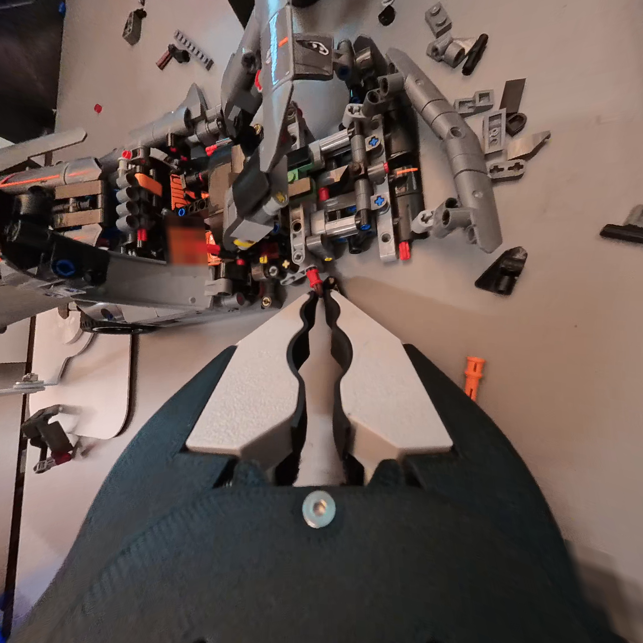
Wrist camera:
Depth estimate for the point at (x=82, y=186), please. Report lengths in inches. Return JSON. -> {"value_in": 5.7}
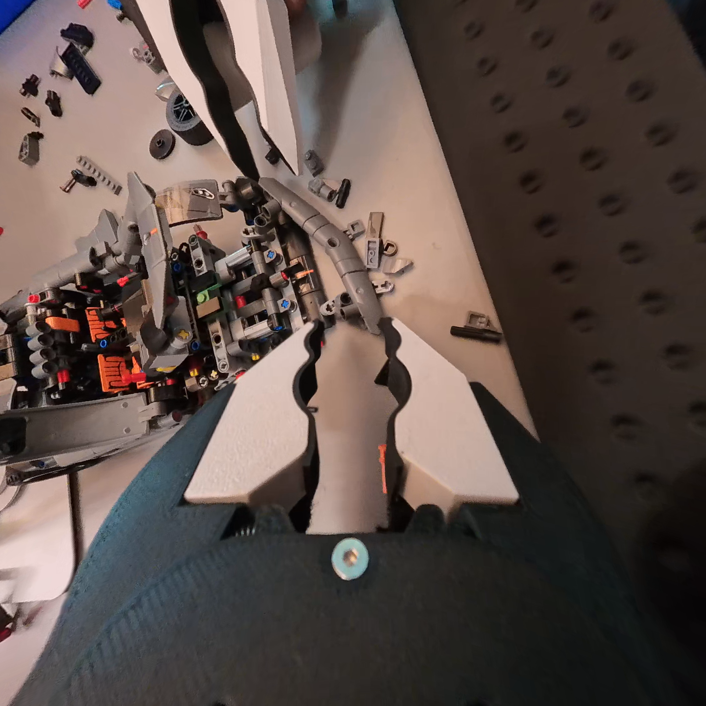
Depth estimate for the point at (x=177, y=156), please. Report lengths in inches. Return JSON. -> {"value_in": 9.0}
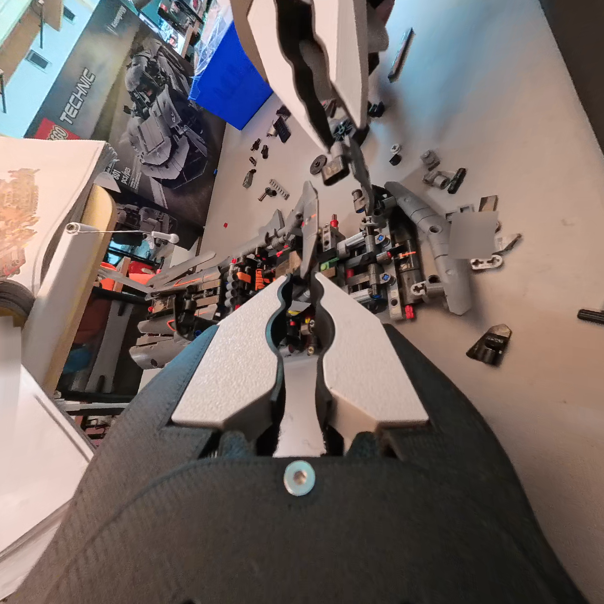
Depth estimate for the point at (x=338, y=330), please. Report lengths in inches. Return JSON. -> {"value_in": 3.6}
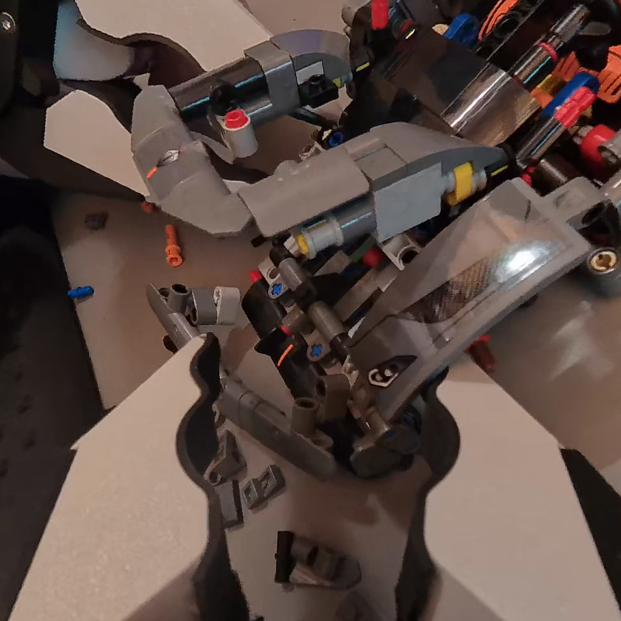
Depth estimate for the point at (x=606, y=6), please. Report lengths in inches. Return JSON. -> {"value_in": 4.8}
